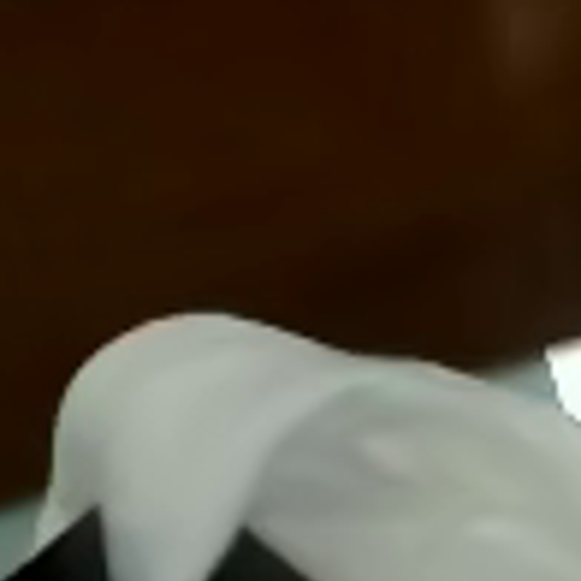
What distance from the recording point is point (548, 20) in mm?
623

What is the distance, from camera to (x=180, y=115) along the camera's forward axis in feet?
2.13

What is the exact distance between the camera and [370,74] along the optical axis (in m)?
0.63

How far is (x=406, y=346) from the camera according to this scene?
598mm

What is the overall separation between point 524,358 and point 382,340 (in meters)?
0.06

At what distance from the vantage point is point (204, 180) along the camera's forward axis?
631 mm

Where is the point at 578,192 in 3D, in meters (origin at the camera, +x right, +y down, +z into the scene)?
(0.122, -0.042, 0.601)

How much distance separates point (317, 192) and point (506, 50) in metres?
0.11

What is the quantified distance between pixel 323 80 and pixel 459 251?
10.6cm

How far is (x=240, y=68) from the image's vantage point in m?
0.65

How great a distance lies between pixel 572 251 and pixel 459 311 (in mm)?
54

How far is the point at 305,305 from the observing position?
60.3cm

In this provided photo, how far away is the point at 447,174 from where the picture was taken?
60.9 cm

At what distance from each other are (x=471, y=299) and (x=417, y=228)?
3.9cm

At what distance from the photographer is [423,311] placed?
600mm

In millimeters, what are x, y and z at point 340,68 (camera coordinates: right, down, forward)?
(23, -104, 638)

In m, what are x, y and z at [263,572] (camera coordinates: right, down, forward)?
(-0.003, 0.035, 0.168)
